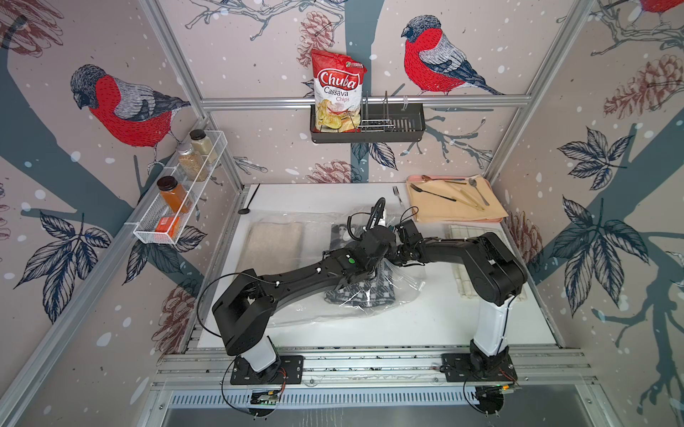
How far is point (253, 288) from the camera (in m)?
0.48
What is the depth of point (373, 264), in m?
0.63
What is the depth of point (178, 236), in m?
0.69
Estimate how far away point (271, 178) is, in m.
1.26
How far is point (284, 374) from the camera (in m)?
0.73
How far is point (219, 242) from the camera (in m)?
1.10
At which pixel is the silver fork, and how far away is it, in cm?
(395, 191), 120.5 cm
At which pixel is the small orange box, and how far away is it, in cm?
(171, 223), 65.2 cm
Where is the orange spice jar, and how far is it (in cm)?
(174, 196), 68.2 cm
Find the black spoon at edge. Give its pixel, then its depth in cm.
(245, 211), 114.1 cm
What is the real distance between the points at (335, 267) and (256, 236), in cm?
55.8
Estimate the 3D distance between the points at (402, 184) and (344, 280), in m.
0.77
